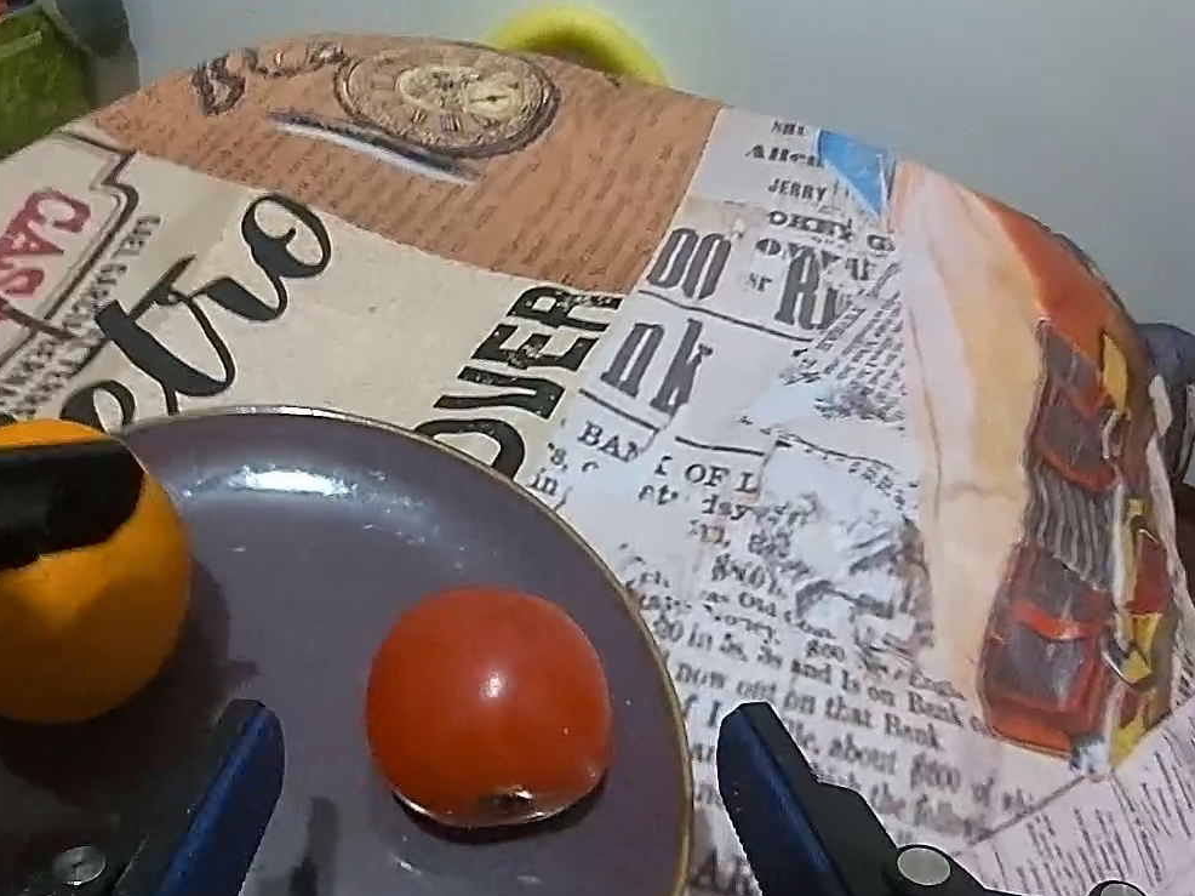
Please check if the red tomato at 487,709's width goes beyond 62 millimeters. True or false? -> False
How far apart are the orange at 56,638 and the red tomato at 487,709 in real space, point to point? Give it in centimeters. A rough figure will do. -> About 8 centimeters, straight-line.
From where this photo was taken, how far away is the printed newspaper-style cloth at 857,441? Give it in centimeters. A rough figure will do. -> Maybe 23 centimeters.
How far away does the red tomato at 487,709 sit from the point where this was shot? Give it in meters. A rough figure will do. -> Depth: 0.13 meters.
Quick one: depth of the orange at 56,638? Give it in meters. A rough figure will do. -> The orange at 56,638 sits about 0.12 meters away.
